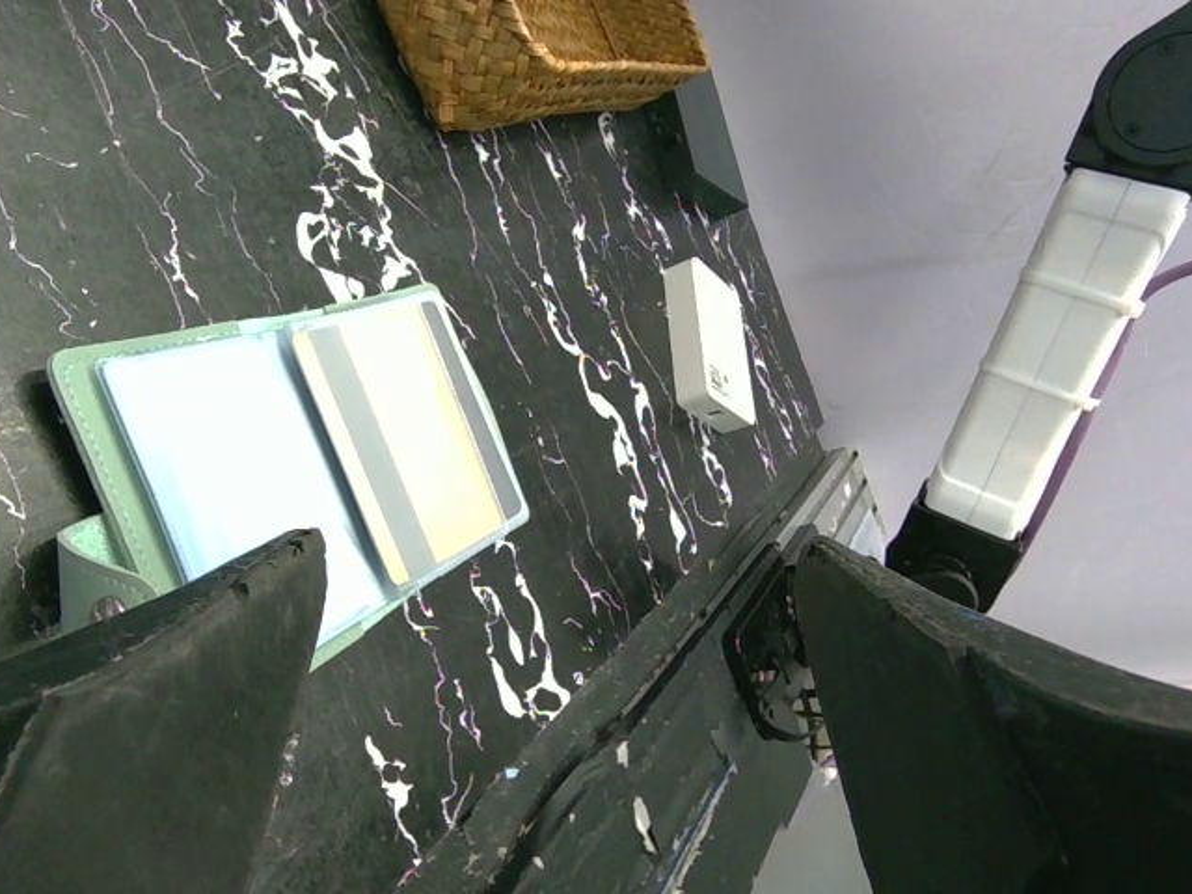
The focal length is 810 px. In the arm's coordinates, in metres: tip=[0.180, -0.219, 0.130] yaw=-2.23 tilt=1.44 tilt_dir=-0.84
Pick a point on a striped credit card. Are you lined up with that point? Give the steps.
Striped credit card: pixel (399, 438)
Going straight down, the gripper lands at: (192, 642)
Error right in the image: about 0.046 m
Error up in the image: about 0.075 m
Image right, in the arm's axes = (cos(yaw), sin(yaw)) = (cos(-2.23), sin(-2.23)) = (-0.612, -0.790)
Image up, in the arm's axes = (-sin(yaw), cos(yaw)) = (0.790, -0.612)
Move = error right * image right + error up * image up = 0.046 * (-0.612, -0.790) + 0.075 * (0.790, -0.612) = (0.031, -0.082) m
New position = tip + move = (0.180, -0.219) + (0.031, -0.082) = (0.211, -0.301) m
Length of the move = sqrt(0.031^2 + (-0.082)^2) = 0.088 m
Lined up (within 0.02 m)? 0.088 >= 0.02, so no
